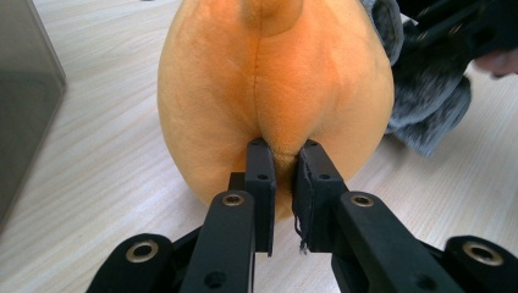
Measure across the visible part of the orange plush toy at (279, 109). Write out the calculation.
Real size ≈ 9.9 cm
Opposite edges: (159, 109), (390, 109)
Size in the image = 390 - 159 = 231 px
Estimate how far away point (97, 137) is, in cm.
19.0
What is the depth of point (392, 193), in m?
0.197
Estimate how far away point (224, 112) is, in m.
0.093
